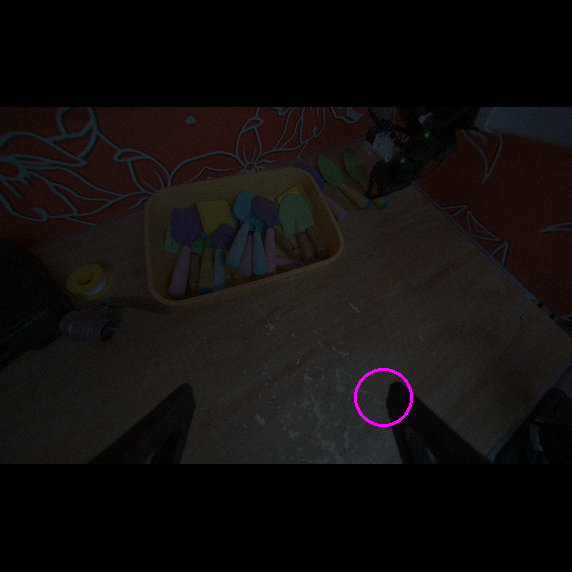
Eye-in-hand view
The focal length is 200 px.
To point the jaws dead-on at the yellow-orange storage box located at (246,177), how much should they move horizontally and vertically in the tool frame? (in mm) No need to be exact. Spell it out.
left by ninety-two millimetres, then up by seventy-six millimetres
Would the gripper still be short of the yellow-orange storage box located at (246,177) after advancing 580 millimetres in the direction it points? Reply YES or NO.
NO
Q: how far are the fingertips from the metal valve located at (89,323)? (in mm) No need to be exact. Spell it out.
three hundred eighty-six millimetres
